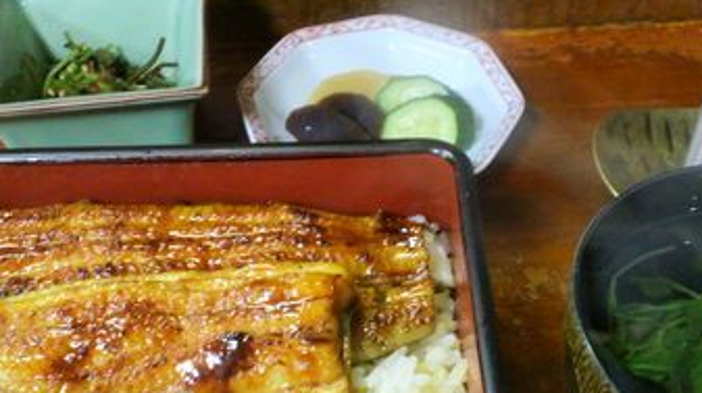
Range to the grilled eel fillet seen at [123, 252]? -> 38.9 cm
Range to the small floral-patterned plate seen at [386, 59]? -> 49.0 cm
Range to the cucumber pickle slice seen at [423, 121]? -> 45.2 cm
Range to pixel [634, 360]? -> 36.2 cm
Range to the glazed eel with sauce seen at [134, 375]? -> 36.5 cm
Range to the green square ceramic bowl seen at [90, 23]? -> 46.8 cm
